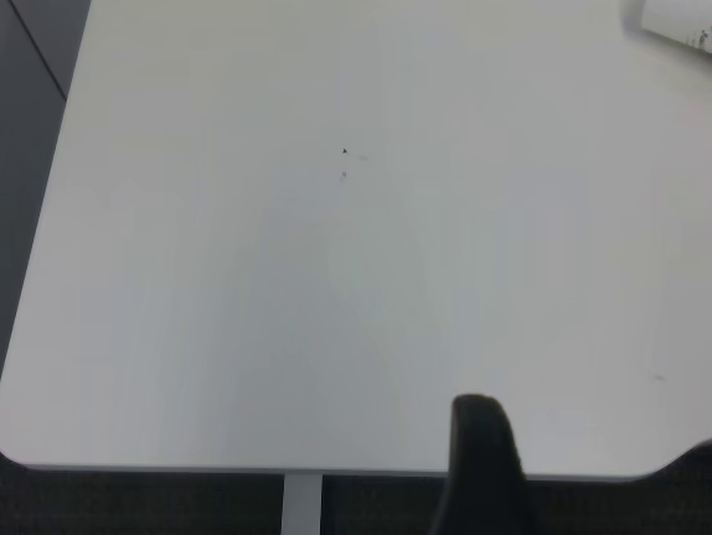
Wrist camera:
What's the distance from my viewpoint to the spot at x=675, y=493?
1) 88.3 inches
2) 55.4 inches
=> 2) 55.4 inches
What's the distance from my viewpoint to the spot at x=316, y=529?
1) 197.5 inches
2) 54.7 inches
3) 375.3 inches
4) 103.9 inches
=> 2) 54.7 inches
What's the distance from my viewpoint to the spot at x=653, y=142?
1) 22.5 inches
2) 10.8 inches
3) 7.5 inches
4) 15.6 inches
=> 1) 22.5 inches
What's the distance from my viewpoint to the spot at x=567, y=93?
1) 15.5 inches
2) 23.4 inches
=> 2) 23.4 inches
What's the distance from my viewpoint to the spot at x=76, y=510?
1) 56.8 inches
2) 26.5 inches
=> 1) 56.8 inches
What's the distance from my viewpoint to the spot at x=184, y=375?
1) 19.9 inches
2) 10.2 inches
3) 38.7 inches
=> 1) 19.9 inches
